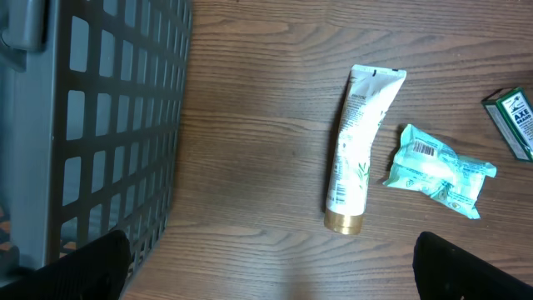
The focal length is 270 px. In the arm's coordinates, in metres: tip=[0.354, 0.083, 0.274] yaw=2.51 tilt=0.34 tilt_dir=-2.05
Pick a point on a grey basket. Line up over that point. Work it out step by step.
Grey basket: pixel (92, 95)
Going straight down, the gripper lands at: (277, 151)
Gap right in the image ≈ -0.101 m
Gap up in the image ≈ 0.057 m
Image right, in the arm's axes = (cos(yaw), sin(yaw)) = (cos(2.51), sin(2.51)) = (-0.807, 0.590)
Image up, in the arm's axes = (-sin(yaw), cos(yaw)) = (-0.590, -0.807)
Move = gap right × image right + gap up × image up = -0.101 × (-0.807, 0.590) + 0.057 × (-0.590, -0.807) = (0.048, -0.106) m
New position = tip + move = (0.354, 0.083) + (0.048, -0.106) = (0.402, -0.023) m
Length of the move = √(0.048² + (-0.106)²) = 0.116 m
Lined up before the move (within 0.02 m)? 0.116 ≥ 0.02, so no
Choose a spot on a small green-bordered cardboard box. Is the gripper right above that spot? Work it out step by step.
Small green-bordered cardboard box: pixel (508, 105)
Going straight down, the gripper lands at: (277, 151)
Gap right in the image ≈ 0.275 m
Gap up in the image ≈ 0.064 m
Image right, in the arm's axes = (cos(yaw), sin(yaw)) = (cos(2.51), sin(2.51)) = (-0.807, 0.590)
Image up, in the arm's axes = (-sin(yaw), cos(yaw)) = (-0.590, -0.807)
Move = gap right × image right + gap up × image up = 0.275 × (-0.807, 0.590) + 0.064 × (-0.590, -0.807) = (-0.260, 0.111) m
New position = tip + move = (0.354, 0.083) + (-0.260, 0.111) = (0.094, 0.194) m
Length of the move = √((-0.260)² + 0.111²) = 0.283 m
Lined up (within 0.02 m)? 0.283 ≥ 0.02, so no
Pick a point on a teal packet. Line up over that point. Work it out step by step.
Teal packet: pixel (439, 173)
Going straight down, the gripper lands at: (277, 151)
Gap right in the image ≈ 0.194 m
Gap up in the image ≈ -0.018 m
Image right, in the arm's axes = (cos(yaw), sin(yaw)) = (cos(2.51), sin(2.51)) = (-0.807, 0.590)
Image up, in the arm's axes = (-sin(yaw), cos(yaw)) = (-0.590, -0.807)
Move = gap right × image right + gap up × image up = 0.194 × (-0.807, 0.590) + (-0.018) × (-0.590, -0.807) = (-0.146, 0.129) m
New position = tip + move = (0.354, 0.083) + (-0.146, 0.129) = (0.208, 0.212) m
Length of the move = √((-0.146)² + 0.129²) = 0.195 m
Lined up before the move (within 0.02 m)? 0.195 ≥ 0.02, so no
